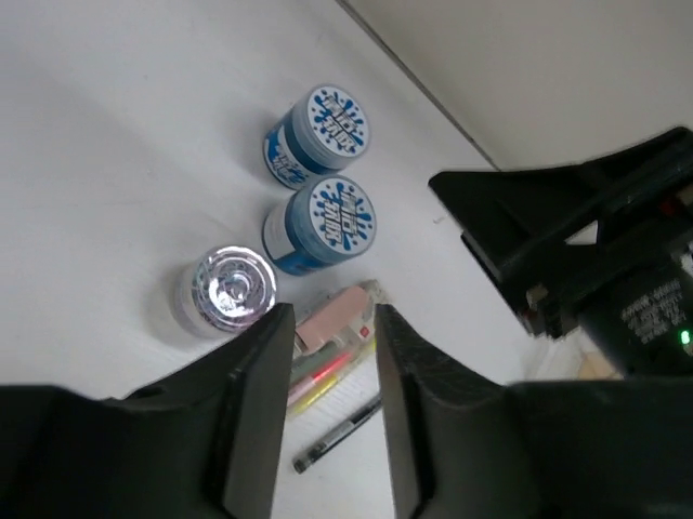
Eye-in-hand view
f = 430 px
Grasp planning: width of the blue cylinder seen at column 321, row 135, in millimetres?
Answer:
59 mm
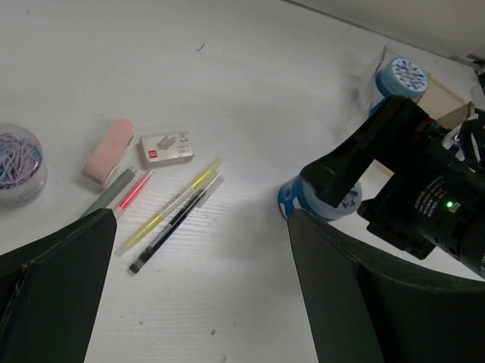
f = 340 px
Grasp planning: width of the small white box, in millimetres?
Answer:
34 mm
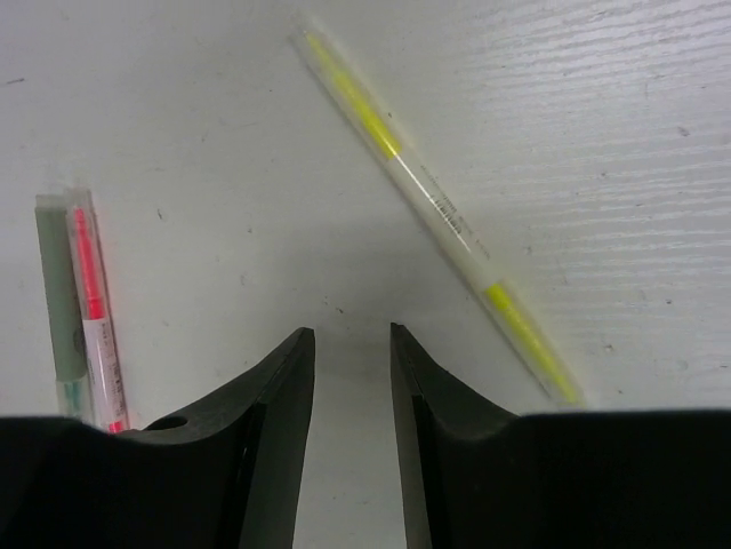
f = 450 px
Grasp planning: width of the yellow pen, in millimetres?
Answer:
10 mm
